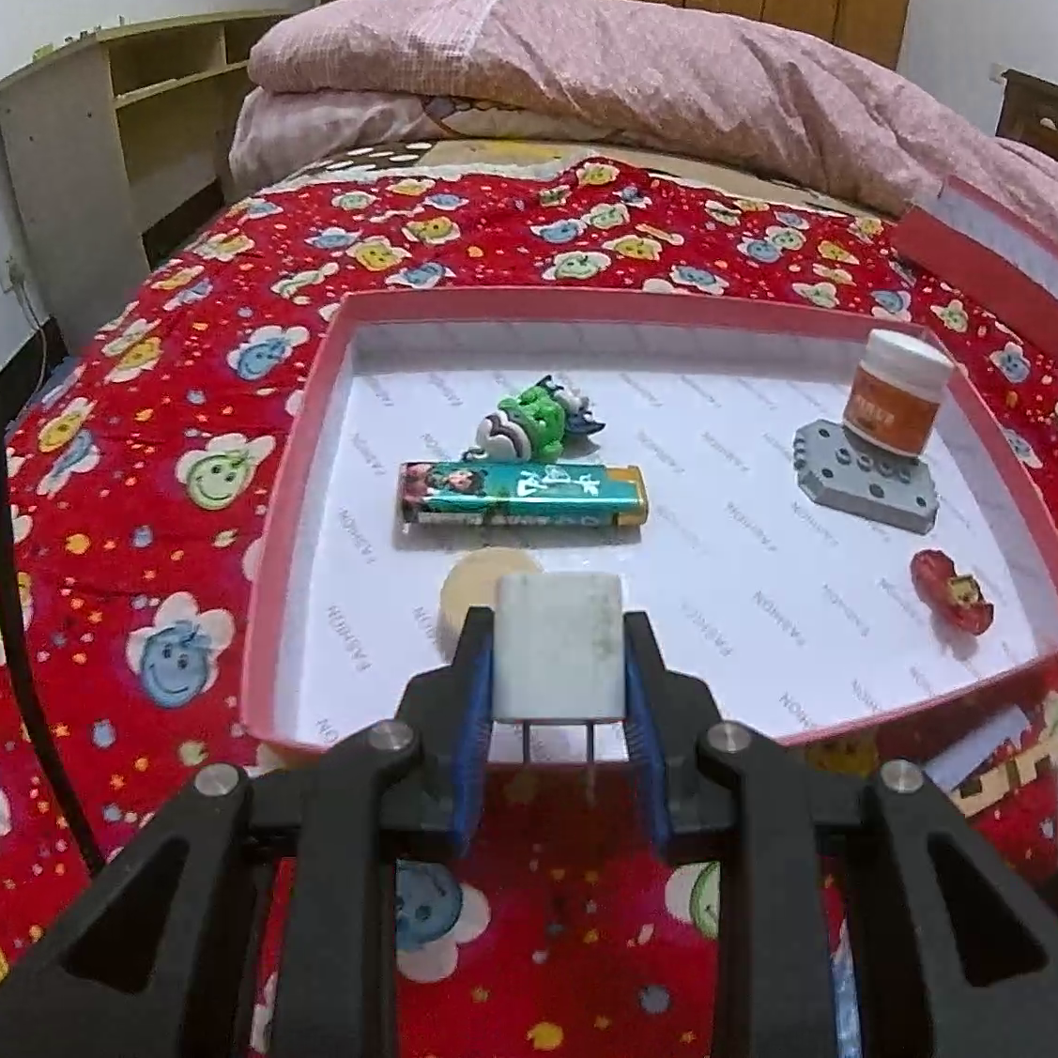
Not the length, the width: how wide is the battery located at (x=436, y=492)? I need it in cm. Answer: 2.0cm
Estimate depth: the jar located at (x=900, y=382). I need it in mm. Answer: 193mm
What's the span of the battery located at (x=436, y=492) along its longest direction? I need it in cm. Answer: 7.8cm
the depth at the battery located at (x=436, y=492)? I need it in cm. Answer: 17.4cm
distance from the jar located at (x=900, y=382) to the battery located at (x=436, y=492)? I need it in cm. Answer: 17.8cm
